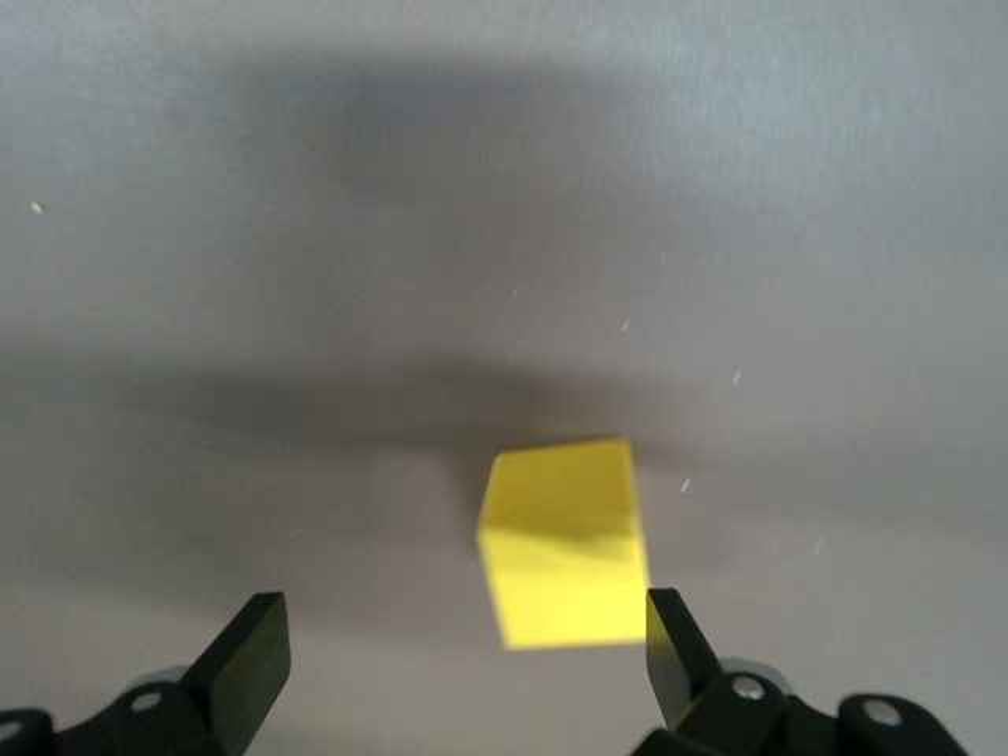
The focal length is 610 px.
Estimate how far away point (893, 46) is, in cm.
17.2
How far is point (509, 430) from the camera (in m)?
0.233
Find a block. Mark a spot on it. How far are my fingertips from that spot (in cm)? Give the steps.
Where the fingertips would meet: at (467, 602), depth ≈ 16.4 cm
Block: at (561, 539), depth ≈ 19.1 cm
Ahead = object depth − fingertip depth = 19.1 − 16.4 = 2.7 cm
Right of the fingertips ≈ 2.8 cm
Down from the fingertips ≈ -1.0 cm
Straight-line distance = √(ahead² + right² + down²) = √(2.7² + 2.8² + (-1.0)²) = 4.0 cm
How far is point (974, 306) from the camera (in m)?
0.197
